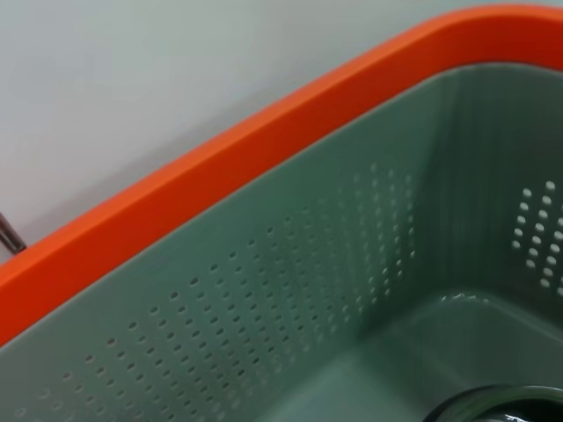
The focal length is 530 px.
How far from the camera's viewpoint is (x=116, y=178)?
23.0 cm

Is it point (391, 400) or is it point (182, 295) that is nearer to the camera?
point (182, 295)

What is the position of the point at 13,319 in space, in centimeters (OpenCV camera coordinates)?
(-9.1, 3.7, 18.9)

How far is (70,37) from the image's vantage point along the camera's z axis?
7.52 inches

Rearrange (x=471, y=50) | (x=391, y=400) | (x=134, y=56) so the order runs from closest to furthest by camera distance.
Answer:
(x=134, y=56), (x=471, y=50), (x=391, y=400)

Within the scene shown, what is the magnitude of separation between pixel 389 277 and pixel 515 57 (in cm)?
13.9

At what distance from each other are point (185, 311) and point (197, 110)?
0.291ft

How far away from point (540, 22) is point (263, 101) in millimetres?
122

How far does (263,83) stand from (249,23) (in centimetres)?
2.9

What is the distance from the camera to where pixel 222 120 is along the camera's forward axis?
0.25 metres

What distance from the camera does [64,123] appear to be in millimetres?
206

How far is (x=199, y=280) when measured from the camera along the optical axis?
0.23 meters

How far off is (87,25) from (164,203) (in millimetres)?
68

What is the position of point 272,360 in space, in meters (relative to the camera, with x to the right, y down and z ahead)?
(-0.002, 0.081, 0.298)

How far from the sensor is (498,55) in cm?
23.8

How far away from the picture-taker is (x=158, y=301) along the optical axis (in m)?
0.22

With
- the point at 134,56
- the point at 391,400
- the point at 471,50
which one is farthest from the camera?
the point at 391,400

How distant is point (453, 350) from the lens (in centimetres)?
32.4

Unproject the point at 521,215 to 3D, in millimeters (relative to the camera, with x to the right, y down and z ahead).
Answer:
(126, 1, 278)

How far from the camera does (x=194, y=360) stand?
0.26 meters

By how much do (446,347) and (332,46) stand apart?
0.624ft

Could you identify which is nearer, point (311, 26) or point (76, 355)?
point (76, 355)

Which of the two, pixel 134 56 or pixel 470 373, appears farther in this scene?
pixel 470 373
